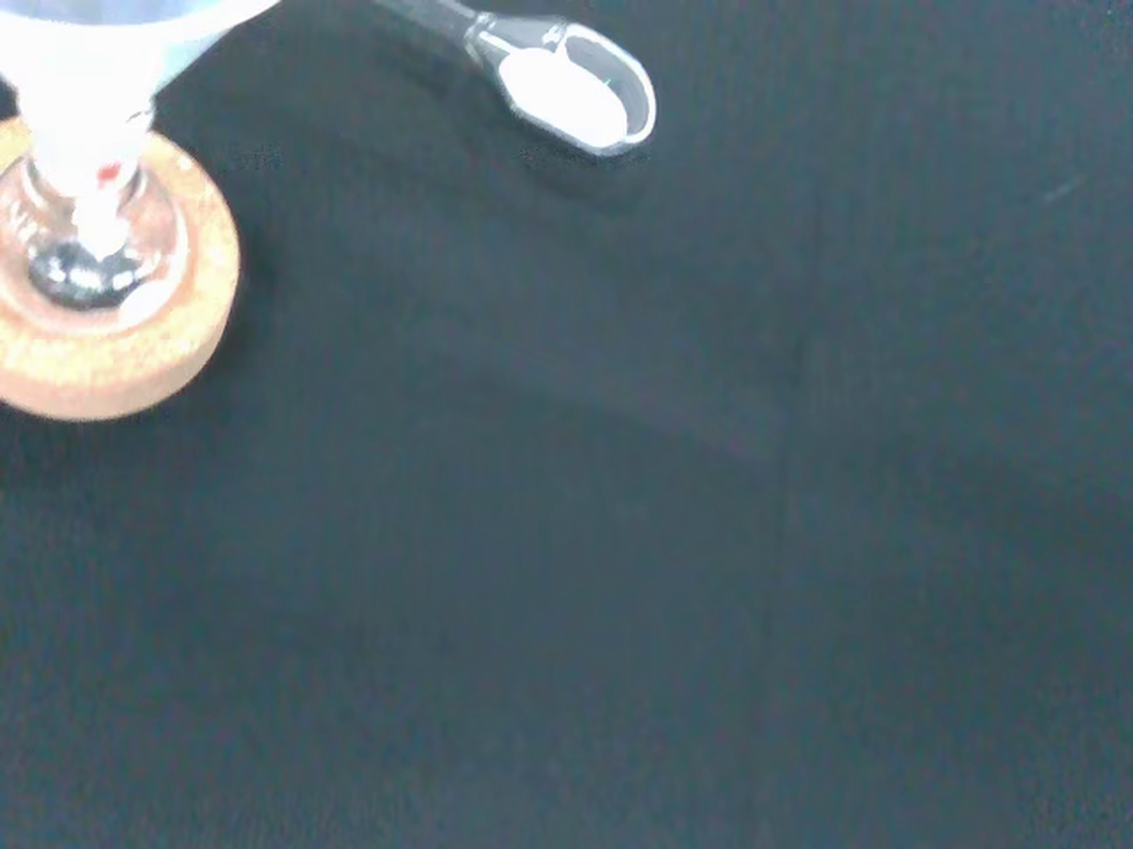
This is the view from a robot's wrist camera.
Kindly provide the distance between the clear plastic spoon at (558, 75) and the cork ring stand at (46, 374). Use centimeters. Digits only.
20.7
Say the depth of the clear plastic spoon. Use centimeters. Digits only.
39.2
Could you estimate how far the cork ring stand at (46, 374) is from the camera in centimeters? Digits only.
27.7
